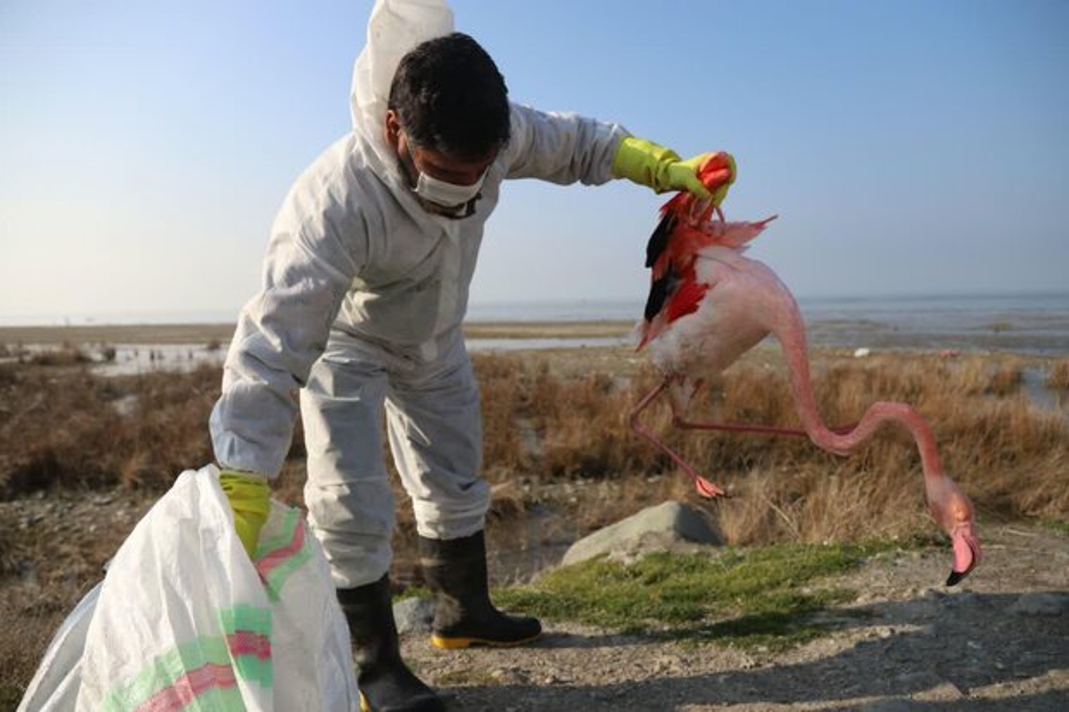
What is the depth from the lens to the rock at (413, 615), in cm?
409.4
